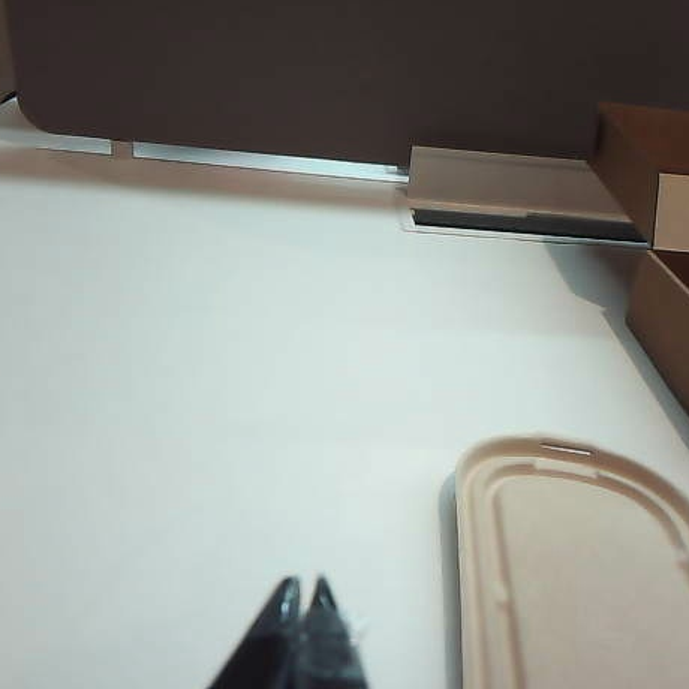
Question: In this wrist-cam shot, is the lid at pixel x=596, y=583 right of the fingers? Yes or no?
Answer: yes

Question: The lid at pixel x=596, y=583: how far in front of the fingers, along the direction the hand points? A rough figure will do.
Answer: The lid at pixel x=596, y=583: 15 centimeters.

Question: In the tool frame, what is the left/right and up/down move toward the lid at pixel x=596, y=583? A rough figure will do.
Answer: Shift 11 centimeters to the right and 17 centimeters down.

